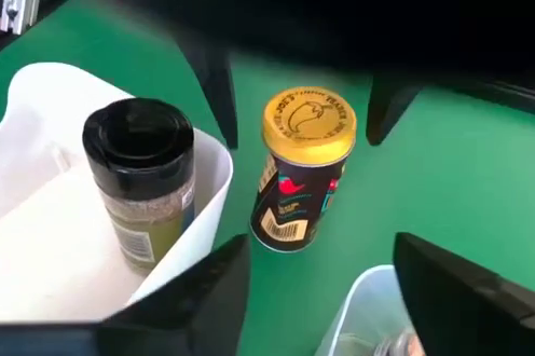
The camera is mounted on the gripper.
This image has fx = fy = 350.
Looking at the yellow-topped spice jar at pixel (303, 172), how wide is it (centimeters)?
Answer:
About 4.2 centimeters, judging by the image.
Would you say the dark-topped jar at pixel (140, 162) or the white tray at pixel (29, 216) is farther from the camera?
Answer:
the white tray
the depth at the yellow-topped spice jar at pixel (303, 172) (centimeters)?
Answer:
17.9 centimeters or so.
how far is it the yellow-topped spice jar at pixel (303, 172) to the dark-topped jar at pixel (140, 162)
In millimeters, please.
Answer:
They're about 78 millimeters apart.
